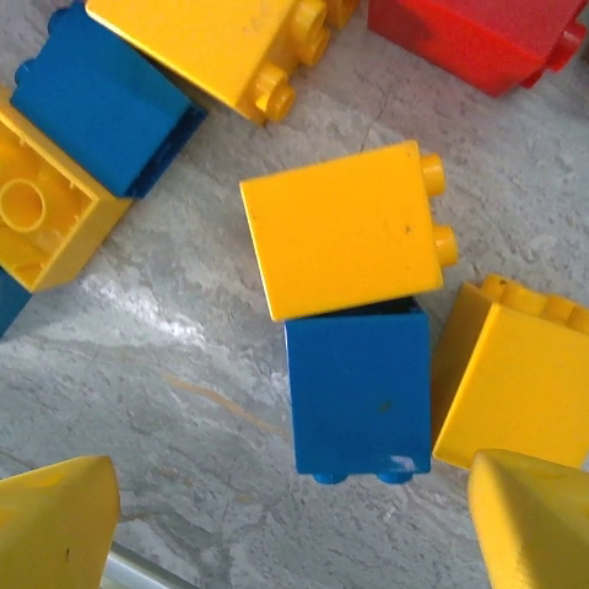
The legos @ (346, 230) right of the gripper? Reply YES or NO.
YES
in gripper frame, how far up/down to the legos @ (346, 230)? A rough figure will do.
up 0.04 m
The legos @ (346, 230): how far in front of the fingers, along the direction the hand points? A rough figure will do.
0.03 m
